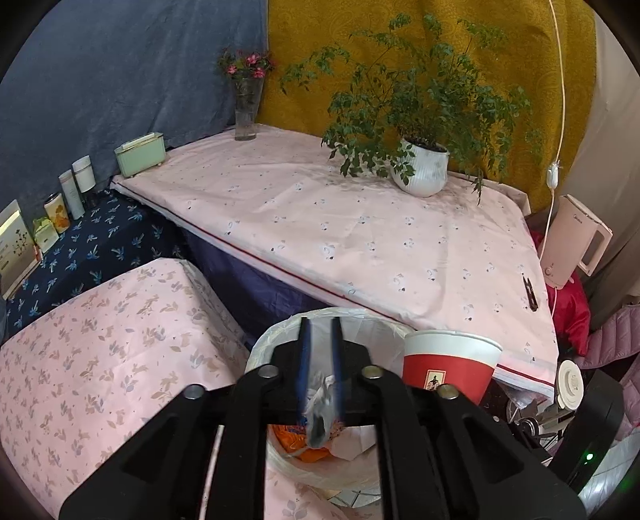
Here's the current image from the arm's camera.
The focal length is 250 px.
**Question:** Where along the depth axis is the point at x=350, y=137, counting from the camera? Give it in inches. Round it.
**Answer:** 20 inches from the camera.

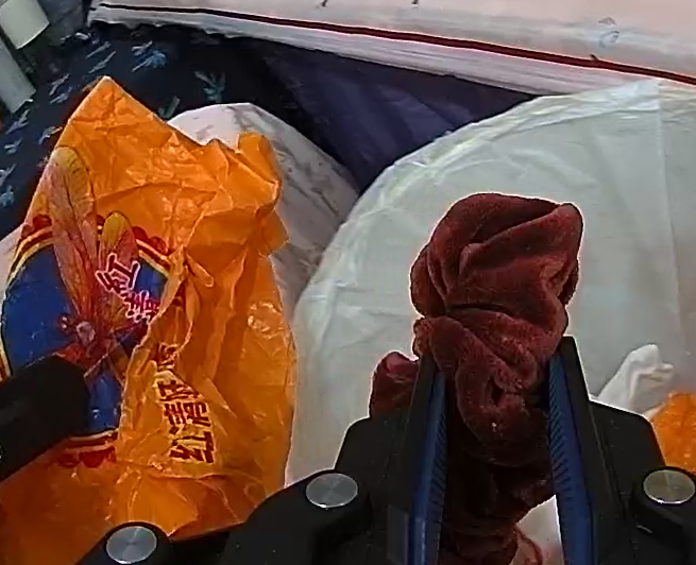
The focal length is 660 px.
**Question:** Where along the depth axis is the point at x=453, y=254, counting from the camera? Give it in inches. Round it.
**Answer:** 5 inches from the camera.

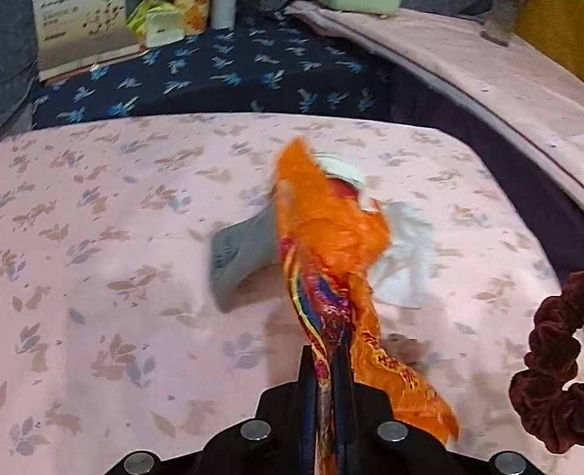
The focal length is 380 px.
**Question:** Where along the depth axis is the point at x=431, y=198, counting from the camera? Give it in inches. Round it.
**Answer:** 14 inches from the camera.

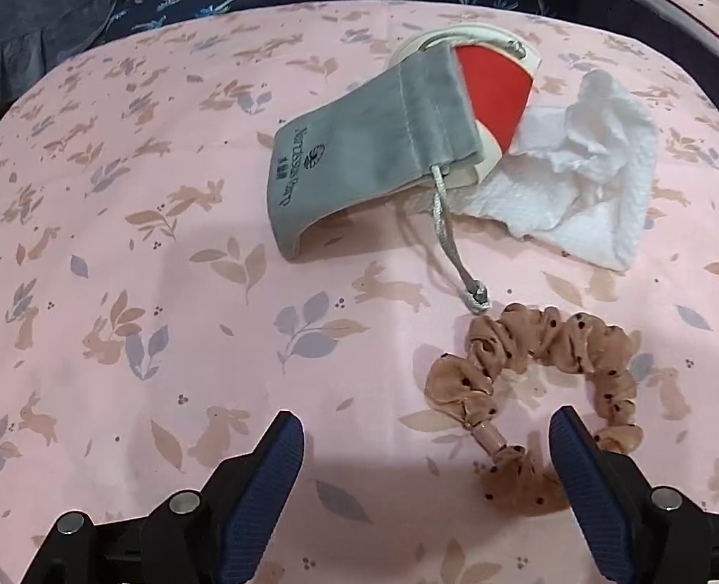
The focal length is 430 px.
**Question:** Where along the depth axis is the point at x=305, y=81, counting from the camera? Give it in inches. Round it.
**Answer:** 10 inches from the camera.

